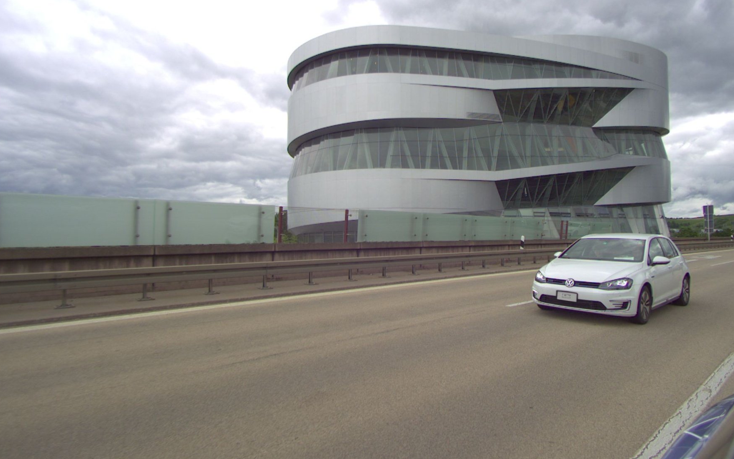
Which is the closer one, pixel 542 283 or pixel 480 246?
pixel 542 283

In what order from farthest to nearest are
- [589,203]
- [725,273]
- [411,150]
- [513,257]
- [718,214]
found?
[589,203] → [411,150] → [718,214] → [513,257] → [725,273]

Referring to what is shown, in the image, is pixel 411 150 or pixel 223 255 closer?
pixel 223 255

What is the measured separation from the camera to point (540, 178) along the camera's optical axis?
68.9 metres

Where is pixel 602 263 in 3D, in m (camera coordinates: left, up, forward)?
(-4.01, -0.56, 7.11)

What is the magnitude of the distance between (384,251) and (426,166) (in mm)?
50957

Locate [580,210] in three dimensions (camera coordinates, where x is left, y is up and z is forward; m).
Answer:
(-37.97, 3.20, 74.15)

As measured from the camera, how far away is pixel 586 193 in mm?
74446

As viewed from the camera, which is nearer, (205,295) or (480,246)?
(205,295)

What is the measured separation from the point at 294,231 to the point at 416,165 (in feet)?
173

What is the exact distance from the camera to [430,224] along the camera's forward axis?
15.5 meters

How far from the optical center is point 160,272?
8.29 m

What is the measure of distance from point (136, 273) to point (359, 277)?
5985 mm

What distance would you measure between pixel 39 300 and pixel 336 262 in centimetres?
637

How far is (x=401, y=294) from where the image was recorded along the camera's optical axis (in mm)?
9593

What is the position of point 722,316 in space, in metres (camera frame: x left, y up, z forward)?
(-6.10, -1.44, 7.19)

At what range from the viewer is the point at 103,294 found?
870cm

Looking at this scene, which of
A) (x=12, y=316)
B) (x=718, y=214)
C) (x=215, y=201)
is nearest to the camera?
(x=12, y=316)

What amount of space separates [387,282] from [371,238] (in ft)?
7.81

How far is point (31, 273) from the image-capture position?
6.91 m

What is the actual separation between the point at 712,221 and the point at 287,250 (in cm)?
4623

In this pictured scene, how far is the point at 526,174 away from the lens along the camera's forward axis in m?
66.7

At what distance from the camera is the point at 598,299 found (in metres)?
6.83
